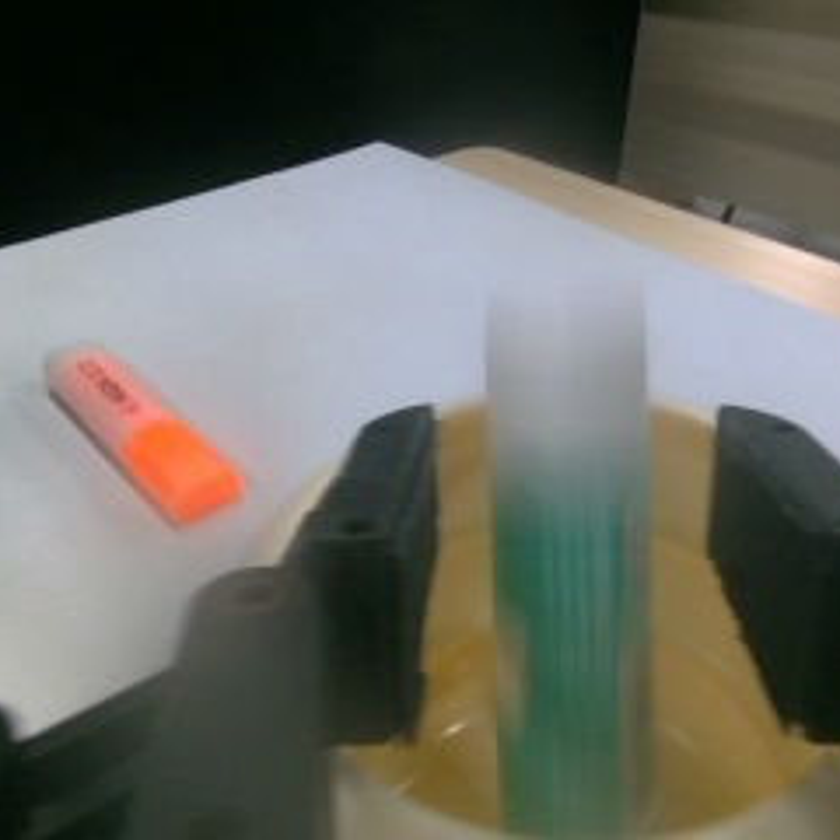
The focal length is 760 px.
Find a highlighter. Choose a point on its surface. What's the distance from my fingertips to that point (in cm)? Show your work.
Where the fingertips would meet: pixel (569, 463), depth ≈ 11.2 cm
Highlighter: pixel (173, 463), depth ≈ 25.3 cm
Ahead = object depth − fingertip depth = 25.3 − 11.2 = 14.1 cm
Right of the fingertips ≈ -12.1 cm
Down from the fingertips ≈ 0.8 cm
Total distance = √(ahead² + right² + down²) = √(14.1² + (-12.1)² + 0.8²) = 18.6 cm
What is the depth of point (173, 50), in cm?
67.0
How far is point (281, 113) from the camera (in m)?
0.77
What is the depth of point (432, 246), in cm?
41.6
